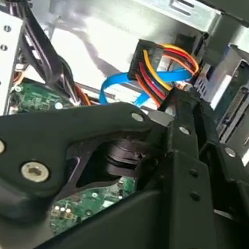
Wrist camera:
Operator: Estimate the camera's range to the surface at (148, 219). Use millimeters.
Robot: 77
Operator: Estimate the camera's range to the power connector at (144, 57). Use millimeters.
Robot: 194
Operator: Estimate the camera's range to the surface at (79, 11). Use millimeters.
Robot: 310
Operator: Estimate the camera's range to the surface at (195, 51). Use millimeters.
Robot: 268
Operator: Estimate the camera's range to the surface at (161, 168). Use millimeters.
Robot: 95
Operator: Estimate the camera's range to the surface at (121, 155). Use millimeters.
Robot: 110
